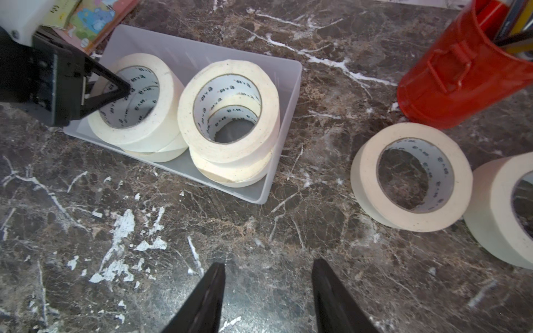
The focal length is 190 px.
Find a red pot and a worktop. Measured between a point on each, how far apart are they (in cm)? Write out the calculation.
Red pot: at (461, 72), depth ≈ 17.5 cm
Worktop: at (259, 231), depth ≈ 25.3 cm
Offset in the image plane ≈ 25.3 cm
Depth offset = 25.3 - 17.5 = 7.8 cm
Total distance = √(offset in the image plane² + depth offset²) = √(25.3² + 7.8²) = 26.5 cm
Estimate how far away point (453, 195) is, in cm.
20.2
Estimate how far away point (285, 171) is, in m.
0.265
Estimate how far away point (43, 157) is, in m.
0.319
